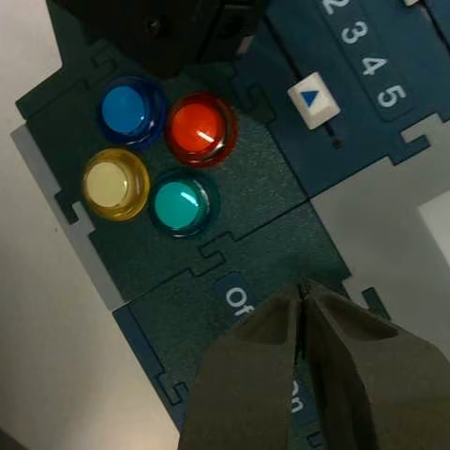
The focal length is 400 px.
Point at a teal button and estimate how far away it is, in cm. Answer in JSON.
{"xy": [182, 199], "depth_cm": 17.1}
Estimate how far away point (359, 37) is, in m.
0.161
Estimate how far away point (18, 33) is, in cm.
27.3
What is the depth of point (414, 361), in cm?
7.8
